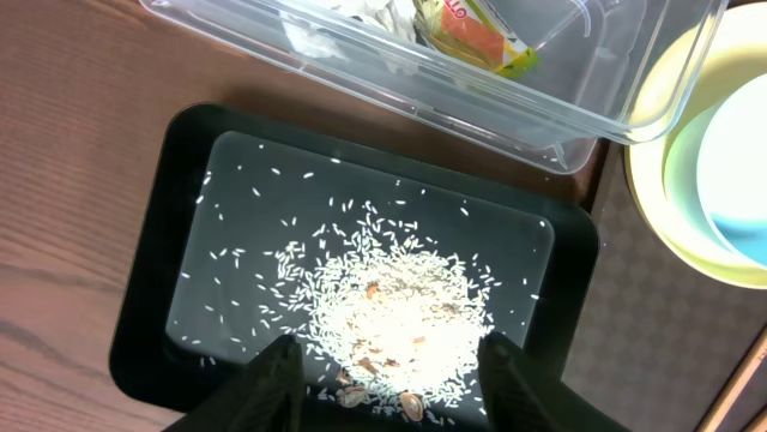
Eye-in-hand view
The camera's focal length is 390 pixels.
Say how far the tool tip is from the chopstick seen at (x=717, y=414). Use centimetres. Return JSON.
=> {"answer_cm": 31.5}
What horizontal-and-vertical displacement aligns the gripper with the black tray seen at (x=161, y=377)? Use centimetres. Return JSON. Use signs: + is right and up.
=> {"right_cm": -15.2, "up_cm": -14.0}
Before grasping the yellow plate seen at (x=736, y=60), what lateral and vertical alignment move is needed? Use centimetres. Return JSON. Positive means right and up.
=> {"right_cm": 23.9, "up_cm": 5.2}
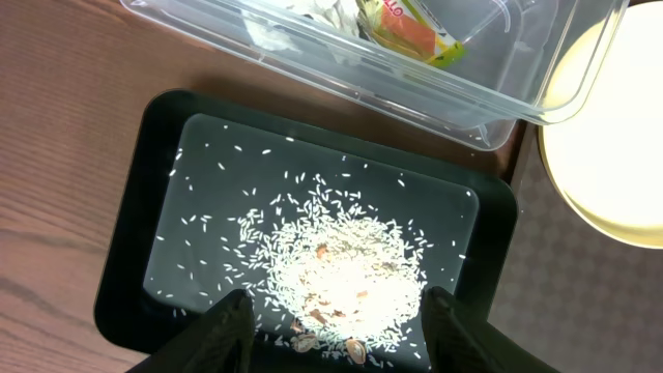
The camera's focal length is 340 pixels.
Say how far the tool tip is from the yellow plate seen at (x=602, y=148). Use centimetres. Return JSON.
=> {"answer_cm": 28.7}
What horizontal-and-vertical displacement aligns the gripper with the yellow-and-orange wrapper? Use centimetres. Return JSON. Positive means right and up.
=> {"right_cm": 5.0, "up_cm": 7.1}
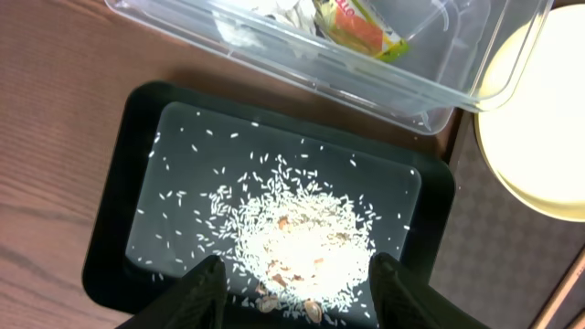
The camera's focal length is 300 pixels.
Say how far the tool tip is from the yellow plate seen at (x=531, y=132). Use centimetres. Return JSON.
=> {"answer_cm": 28.8}
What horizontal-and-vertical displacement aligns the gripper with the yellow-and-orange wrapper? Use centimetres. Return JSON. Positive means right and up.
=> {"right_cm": 4.7, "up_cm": 7.3}
